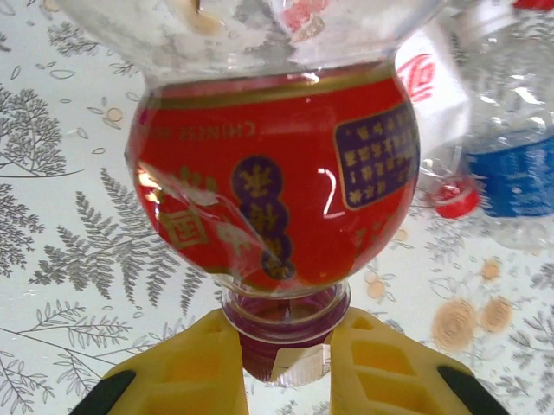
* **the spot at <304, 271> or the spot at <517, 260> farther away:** The spot at <517, 260>.
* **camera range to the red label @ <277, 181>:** 5.9 cm.
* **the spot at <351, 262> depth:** 6.8 cm.
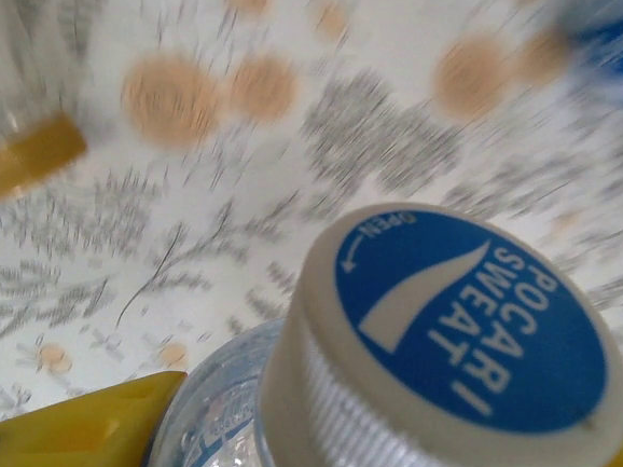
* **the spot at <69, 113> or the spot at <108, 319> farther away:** The spot at <108, 319>.
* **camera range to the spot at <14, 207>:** 18.4 cm.
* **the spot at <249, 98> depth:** 19.1 cm.
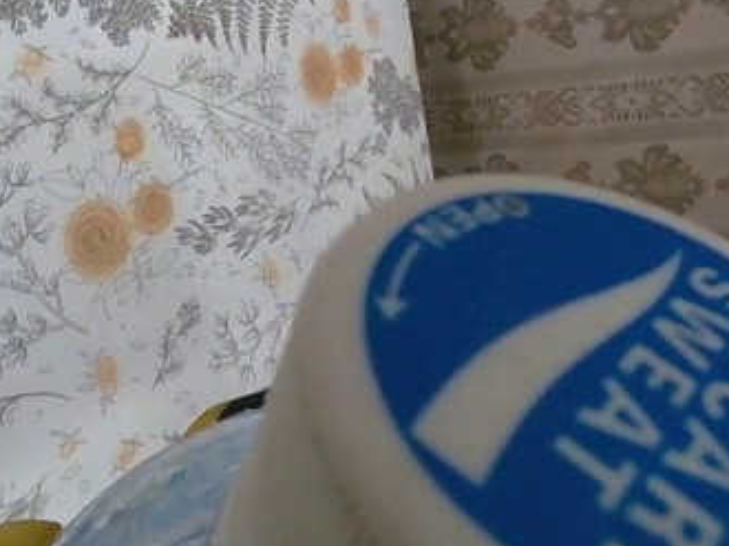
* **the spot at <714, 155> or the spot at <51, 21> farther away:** The spot at <714, 155>.
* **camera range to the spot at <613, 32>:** 66.8 cm.
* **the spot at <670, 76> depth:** 65.8 cm.
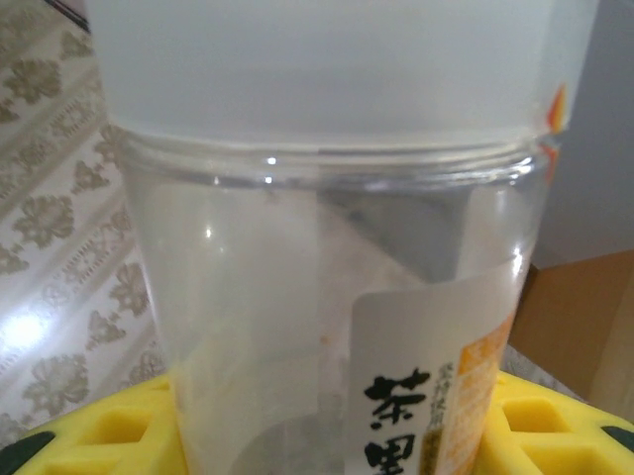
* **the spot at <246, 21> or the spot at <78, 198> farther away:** The spot at <78, 198>.
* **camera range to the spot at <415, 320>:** 4.5 cm.
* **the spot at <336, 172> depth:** 4.4 cm.
